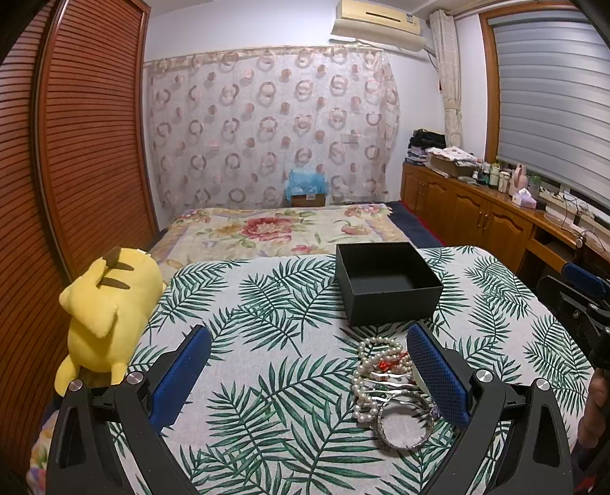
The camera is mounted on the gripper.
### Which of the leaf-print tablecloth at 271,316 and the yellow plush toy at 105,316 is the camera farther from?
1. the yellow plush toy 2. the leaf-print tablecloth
1. the yellow plush toy

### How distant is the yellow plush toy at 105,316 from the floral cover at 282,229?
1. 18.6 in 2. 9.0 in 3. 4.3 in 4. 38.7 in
4. 38.7 in

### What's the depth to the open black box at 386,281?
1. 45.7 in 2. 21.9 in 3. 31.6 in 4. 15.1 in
4. 15.1 in

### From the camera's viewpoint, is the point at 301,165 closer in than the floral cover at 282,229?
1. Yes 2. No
2. No

